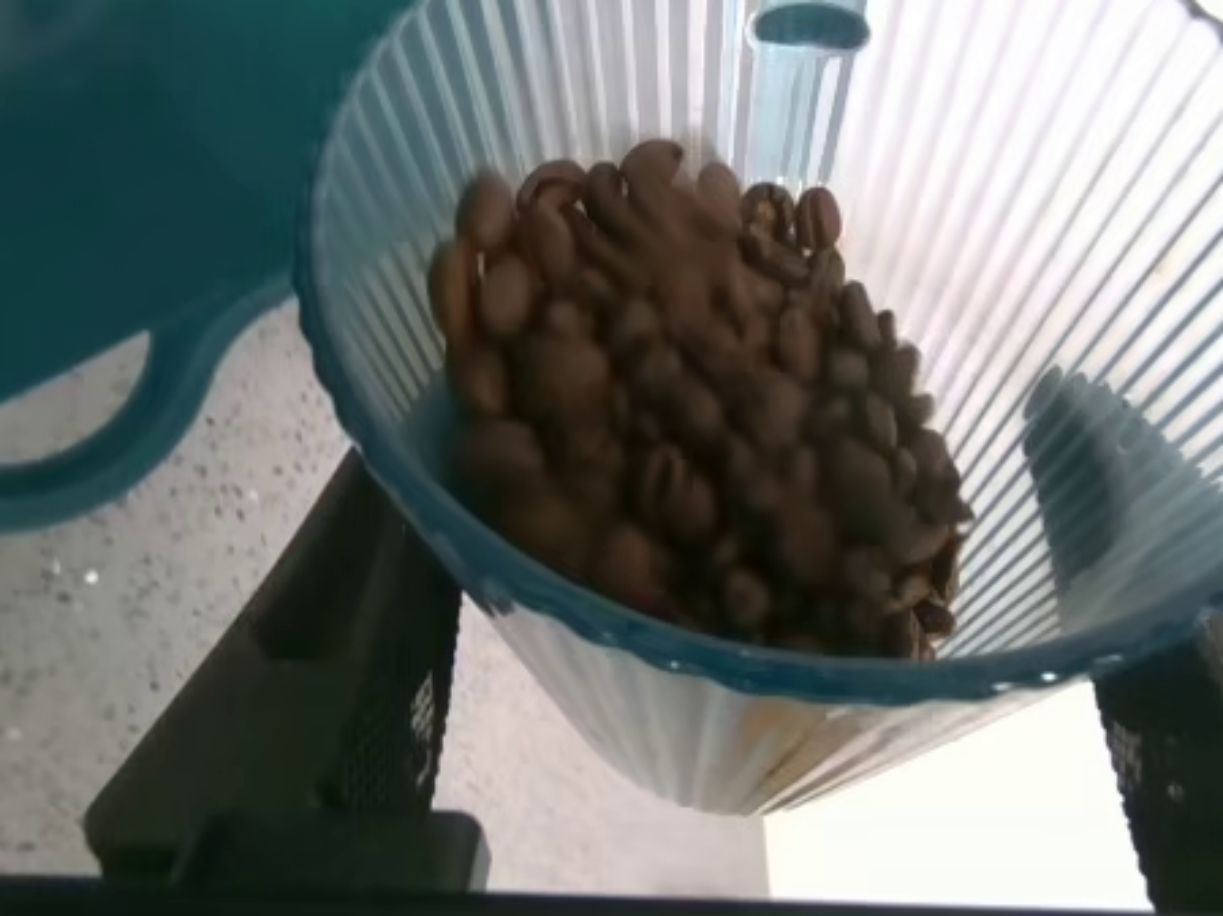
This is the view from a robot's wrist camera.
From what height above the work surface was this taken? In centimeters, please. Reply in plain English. It's 21.5 centimeters up.
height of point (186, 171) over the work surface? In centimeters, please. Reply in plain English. It's 5.0 centimeters up.
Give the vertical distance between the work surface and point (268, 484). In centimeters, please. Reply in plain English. It's 0.0 centimeters up.
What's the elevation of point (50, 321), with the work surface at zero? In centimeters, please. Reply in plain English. Its height is 6.8 centimeters.
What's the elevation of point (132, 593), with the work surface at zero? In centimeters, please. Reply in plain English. It's 0.0 centimeters up.
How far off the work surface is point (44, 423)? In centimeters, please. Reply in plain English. It's 7.6 centimeters up.
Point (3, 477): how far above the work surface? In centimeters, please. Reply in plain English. Its height is 8.0 centimeters.
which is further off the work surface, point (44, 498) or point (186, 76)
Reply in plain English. It's point (44, 498).
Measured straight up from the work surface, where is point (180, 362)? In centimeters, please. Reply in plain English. Its height is 8.1 centimeters.
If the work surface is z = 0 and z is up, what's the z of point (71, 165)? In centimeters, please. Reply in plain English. It's 3.5 centimeters up.
